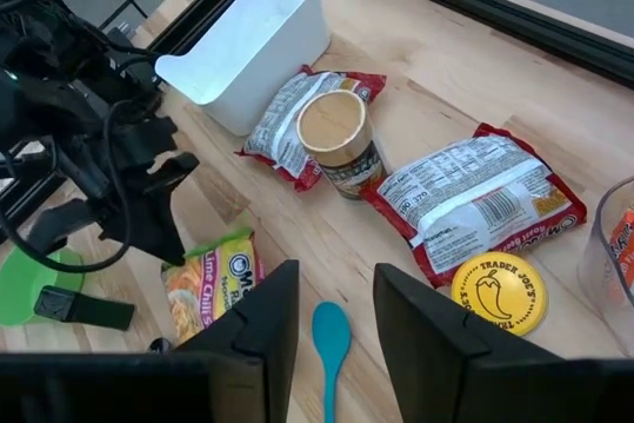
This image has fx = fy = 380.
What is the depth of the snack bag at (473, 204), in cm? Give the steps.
True size: about 12.3 cm
Edges: (408, 241), (546, 165)
Size in pixels = sqrt((546 - 408)^2 + (241 - 165)^2) = 158 px
Distance from the camera = focal length * true size / size in pixels = 380 * 12.3 / 158 = 29.6 cm
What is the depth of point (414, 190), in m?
0.316
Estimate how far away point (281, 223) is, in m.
0.420
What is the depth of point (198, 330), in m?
0.362
